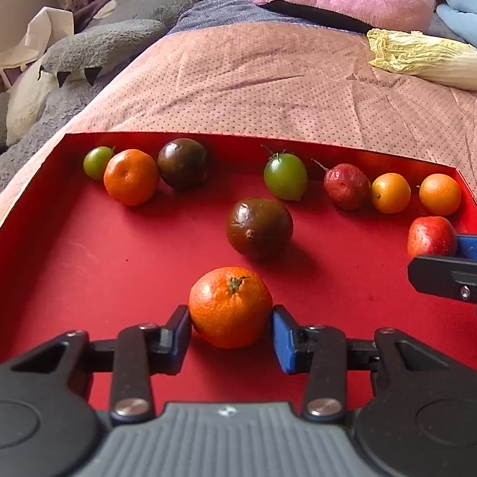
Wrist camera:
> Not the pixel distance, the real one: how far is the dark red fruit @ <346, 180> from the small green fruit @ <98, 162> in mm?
184
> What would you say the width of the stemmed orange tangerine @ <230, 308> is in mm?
38
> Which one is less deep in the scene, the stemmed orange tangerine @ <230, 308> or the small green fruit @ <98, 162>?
stemmed orange tangerine
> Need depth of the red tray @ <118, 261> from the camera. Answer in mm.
202
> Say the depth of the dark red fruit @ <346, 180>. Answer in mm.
219
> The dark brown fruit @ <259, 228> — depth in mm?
184
